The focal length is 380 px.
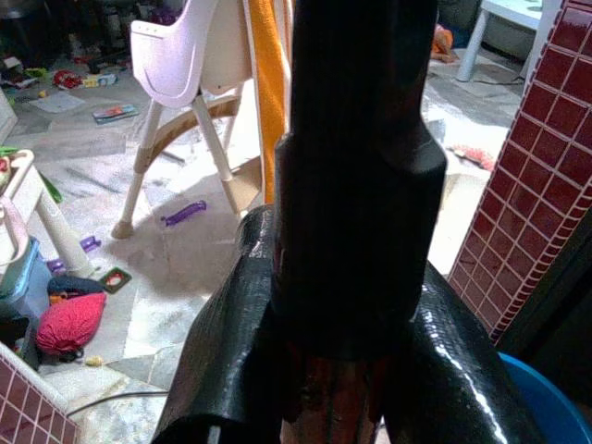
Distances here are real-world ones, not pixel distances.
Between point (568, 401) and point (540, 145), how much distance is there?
40.6 centimetres

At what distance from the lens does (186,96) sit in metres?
0.824

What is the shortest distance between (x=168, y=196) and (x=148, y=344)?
60.3cm

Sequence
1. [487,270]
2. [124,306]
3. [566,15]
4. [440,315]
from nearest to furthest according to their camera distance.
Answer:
[440,315]
[566,15]
[487,270]
[124,306]

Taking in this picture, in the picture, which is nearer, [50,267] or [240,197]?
[240,197]

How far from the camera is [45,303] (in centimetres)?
97.1

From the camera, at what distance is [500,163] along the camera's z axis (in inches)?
25.43

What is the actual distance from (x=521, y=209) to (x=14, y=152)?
42.36 inches

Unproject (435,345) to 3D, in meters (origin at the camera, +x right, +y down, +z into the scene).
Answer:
(0.021, 0.019, 0.057)

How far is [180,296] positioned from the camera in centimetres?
105.7

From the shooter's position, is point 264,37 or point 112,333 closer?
point 264,37

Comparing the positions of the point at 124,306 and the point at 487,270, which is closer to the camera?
the point at 487,270

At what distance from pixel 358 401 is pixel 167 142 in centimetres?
113.7

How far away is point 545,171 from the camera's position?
0.563 meters

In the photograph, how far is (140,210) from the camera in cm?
132.8

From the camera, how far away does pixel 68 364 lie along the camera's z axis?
2.972 feet

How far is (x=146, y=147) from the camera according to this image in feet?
3.267

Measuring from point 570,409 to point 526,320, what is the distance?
0.160 metres

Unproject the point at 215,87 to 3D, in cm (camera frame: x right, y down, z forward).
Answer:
(-19.2, -30.6, 86.3)

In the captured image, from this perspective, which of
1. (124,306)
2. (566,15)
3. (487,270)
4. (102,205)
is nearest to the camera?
(566,15)

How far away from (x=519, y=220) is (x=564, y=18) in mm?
297

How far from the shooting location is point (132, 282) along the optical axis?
1089 mm

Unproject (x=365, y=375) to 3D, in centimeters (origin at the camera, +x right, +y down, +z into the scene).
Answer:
(1.1, 2.6, 6.3)
